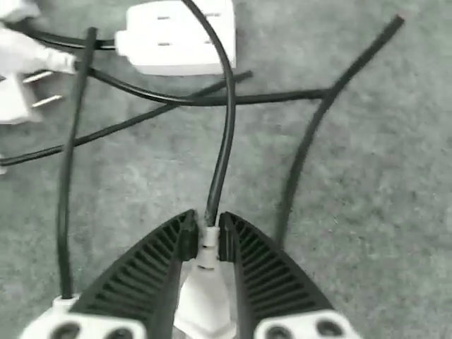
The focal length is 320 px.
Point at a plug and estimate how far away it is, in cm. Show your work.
Location: (21, 105)
Endpoints: (28, 77), (32, 121)
Size in pixels = √((32 - 28)² + (121 - 77)²) = 44 px
Actual size ≈ 2.2 cm
Distance = focal length × actual size / size in pixels = 320 × 2.2 / 44 = 16.0 cm
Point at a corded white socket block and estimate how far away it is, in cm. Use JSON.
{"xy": [164, 42], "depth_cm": 14.5}
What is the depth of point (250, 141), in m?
0.164
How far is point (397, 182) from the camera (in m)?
0.163
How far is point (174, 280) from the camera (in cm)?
9.9
